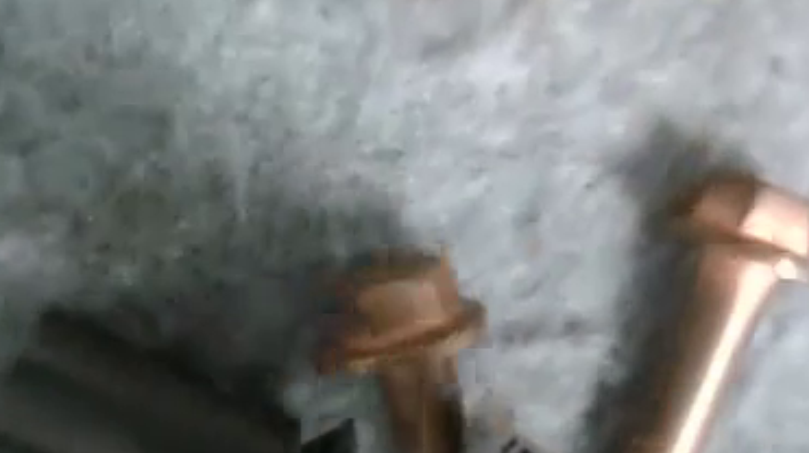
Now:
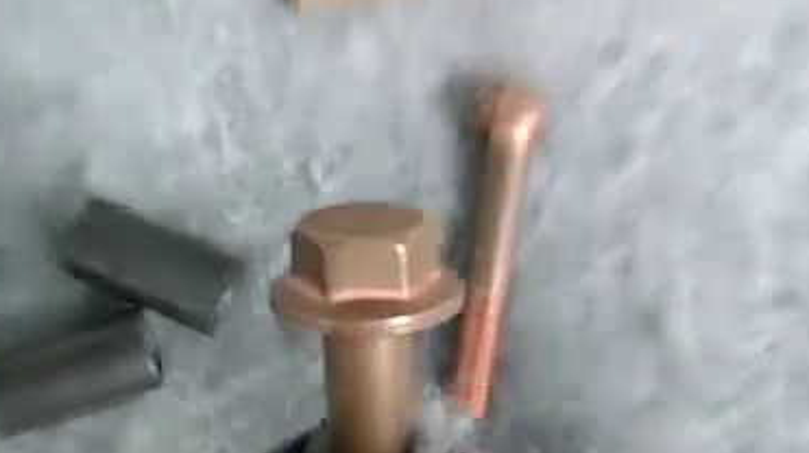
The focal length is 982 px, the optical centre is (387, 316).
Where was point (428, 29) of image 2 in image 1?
[625, 38]
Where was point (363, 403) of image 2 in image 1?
moved
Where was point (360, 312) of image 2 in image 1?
moved
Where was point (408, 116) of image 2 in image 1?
[560, 190]
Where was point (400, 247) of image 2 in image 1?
moved
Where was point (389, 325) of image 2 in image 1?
moved
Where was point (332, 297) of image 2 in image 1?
moved
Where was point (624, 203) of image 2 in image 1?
out of view
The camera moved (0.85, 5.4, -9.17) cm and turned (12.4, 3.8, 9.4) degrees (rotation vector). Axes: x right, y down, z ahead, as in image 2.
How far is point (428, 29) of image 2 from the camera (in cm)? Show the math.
Same point in image 1: (625, 38)
Lens distortion: small
With the camera's turn undone = (625, 38) rotated by (-12.4, -3.8, -9.4) degrees = (520, 231)
Shift in y = 231 - 29 = 202 px
Pixels from centre = 231 - 316 = -85 px
Depth = (focal length · move down - pixels from centre · move ahead) / shift = (982 · 5.4 - (-85) · (-9.17)) / 202 = (5302.8 - 779.45) / 202 = 4523.35 / 202 = 22.4 cm
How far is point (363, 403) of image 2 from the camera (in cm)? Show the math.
Same point in image 1: it moved, so can't triangulate
Estimated depth ≈ 11.9 cm
